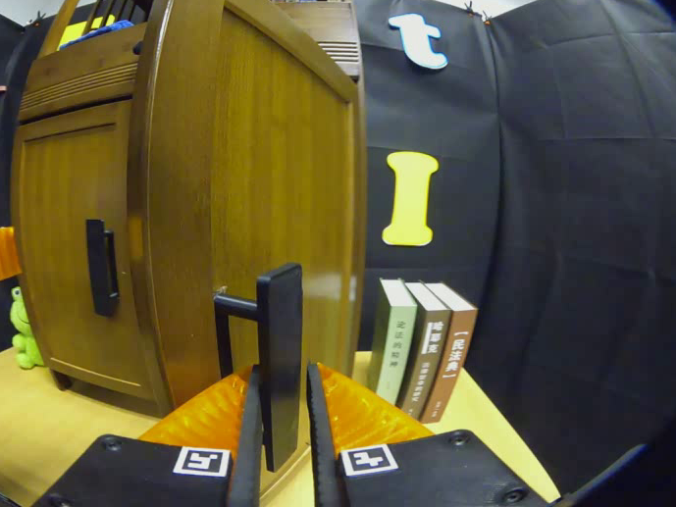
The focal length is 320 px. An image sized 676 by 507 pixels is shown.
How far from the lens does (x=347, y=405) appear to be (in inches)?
4.15

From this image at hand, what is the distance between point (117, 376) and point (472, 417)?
2.133ft

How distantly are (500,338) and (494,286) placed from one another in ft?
0.70

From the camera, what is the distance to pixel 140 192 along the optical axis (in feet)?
0.32

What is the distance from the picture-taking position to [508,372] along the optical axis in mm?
922

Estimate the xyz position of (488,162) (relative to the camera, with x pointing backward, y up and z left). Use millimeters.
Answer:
(-956, 333, -531)

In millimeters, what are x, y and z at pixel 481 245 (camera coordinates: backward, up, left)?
(-1028, 20, -507)

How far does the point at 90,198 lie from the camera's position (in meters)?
0.32

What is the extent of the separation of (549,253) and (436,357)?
60.7 centimetres

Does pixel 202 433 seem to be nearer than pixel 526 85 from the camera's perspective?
Yes

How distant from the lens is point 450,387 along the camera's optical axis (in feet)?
1.63

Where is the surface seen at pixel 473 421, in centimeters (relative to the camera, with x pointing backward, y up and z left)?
(-49.2, -37.1, -27.9)

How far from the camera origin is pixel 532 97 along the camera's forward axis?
76.8cm

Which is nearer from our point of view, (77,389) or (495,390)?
(77,389)

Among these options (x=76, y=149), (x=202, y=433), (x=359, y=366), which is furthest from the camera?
(x=359, y=366)

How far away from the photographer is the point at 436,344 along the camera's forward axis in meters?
0.47

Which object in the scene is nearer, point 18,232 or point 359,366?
point 18,232

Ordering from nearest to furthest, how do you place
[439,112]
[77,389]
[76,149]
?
[76,149]
[77,389]
[439,112]

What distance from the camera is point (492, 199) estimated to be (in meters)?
0.99

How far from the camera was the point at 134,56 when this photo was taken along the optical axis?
0.28 metres

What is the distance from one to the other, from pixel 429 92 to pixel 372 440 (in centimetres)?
107.0

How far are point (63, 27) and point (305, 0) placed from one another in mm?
537

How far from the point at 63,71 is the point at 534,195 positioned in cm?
120.3
